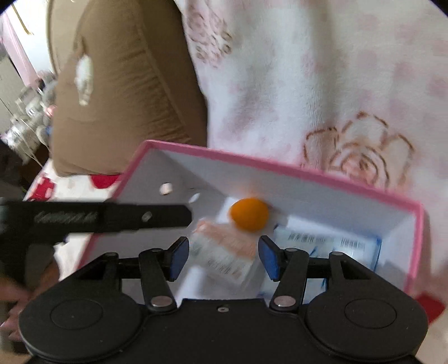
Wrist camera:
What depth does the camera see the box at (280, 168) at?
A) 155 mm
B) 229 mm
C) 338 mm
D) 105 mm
A
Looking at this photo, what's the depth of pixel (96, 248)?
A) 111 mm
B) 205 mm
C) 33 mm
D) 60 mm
B
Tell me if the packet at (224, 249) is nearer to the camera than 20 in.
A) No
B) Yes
B
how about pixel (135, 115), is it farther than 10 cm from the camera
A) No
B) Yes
B
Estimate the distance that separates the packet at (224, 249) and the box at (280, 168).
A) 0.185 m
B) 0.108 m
B
